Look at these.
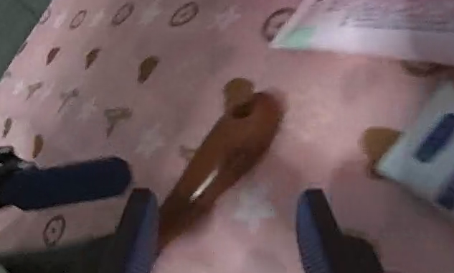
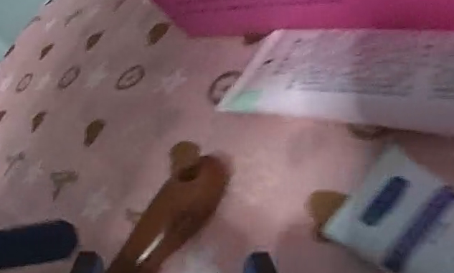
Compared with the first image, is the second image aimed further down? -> no
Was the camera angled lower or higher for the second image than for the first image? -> higher
